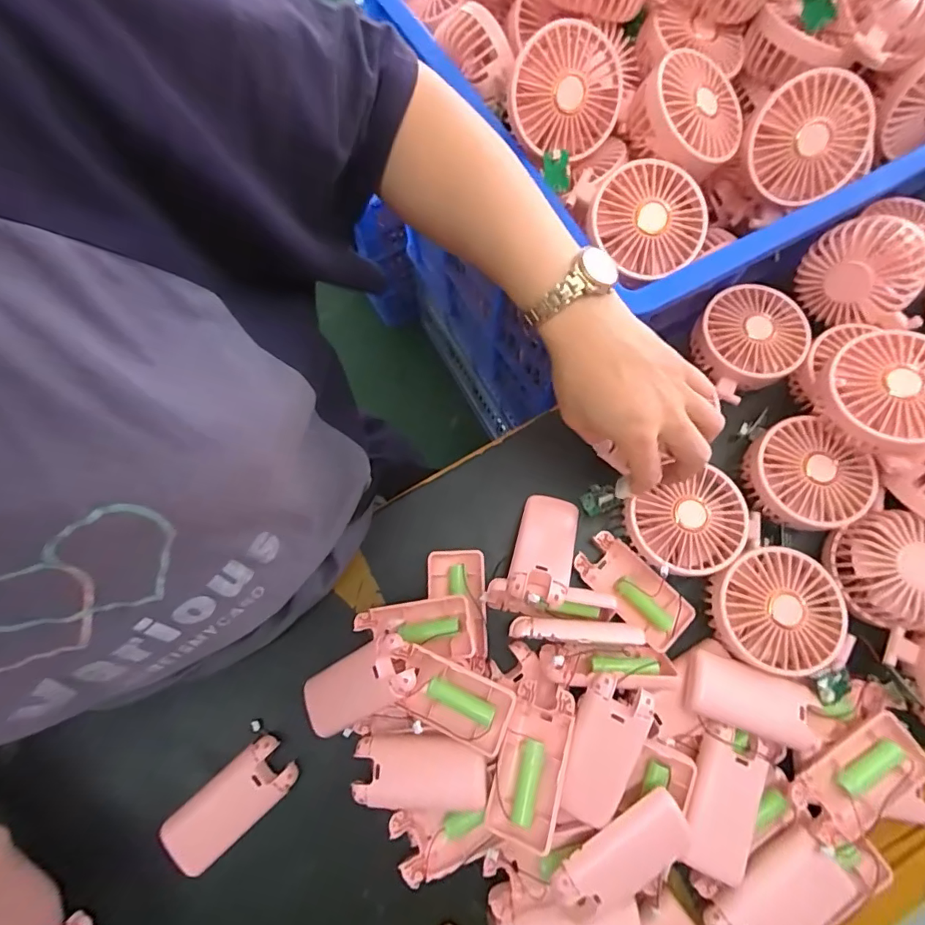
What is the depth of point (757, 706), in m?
0.341
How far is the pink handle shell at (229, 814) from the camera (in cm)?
35.3
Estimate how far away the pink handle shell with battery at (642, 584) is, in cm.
39.5
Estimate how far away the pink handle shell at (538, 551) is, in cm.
37.5
